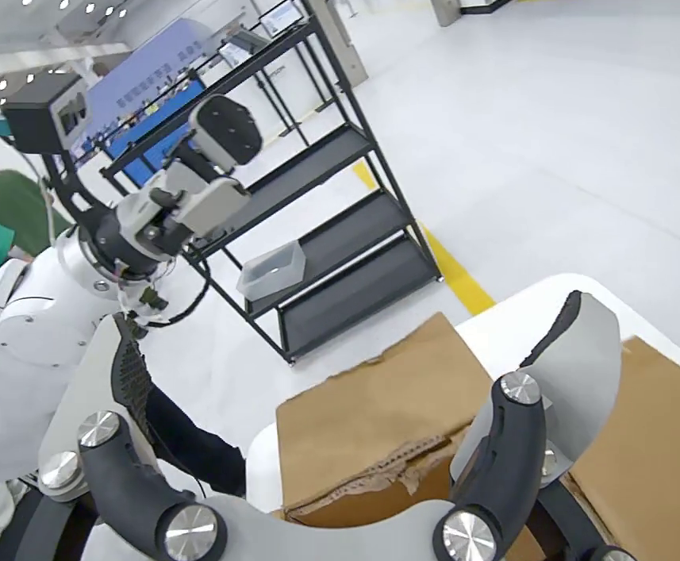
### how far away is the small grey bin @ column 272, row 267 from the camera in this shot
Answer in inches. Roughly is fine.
65 in

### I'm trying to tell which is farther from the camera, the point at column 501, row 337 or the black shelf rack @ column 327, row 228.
the black shelf rack @ column 327, row 228

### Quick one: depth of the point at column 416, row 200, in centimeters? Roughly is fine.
215 cm

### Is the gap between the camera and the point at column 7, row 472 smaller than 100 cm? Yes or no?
yes

